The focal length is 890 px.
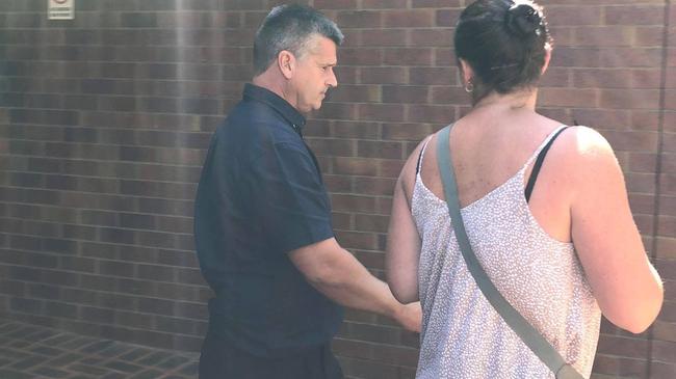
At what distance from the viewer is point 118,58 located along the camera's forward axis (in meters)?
5.83

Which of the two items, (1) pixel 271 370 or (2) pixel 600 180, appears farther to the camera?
(1) pixel 271 370

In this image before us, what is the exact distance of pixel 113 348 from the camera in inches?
234

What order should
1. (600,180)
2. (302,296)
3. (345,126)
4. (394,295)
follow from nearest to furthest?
(600,180), (394,295), (302,296), (345,126)

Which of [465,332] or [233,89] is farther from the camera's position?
[233,89]

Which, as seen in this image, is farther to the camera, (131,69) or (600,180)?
(131,69)

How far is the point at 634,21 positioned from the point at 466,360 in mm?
2747

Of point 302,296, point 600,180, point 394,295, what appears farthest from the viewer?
point 302,296

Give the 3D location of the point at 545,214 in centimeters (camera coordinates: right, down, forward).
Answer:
(50, 6, 214)

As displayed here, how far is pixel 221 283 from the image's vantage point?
3188mm

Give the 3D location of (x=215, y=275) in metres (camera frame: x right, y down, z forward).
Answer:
(-0.43, 0.31, 3.18)

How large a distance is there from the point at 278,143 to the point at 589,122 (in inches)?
85.1

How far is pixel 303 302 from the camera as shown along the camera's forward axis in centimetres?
318

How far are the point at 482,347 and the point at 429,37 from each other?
296 centimetres

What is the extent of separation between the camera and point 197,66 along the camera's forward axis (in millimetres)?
5582

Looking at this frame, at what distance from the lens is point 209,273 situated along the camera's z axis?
126 inches

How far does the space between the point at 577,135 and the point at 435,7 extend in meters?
2.94

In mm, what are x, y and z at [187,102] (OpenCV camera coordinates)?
(-948, -551, 5637)

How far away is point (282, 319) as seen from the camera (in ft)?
10.3

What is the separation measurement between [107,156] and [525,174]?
4233 millimetres

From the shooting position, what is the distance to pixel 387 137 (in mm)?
5094

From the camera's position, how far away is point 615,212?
6.82ft

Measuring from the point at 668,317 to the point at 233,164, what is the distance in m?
2.58
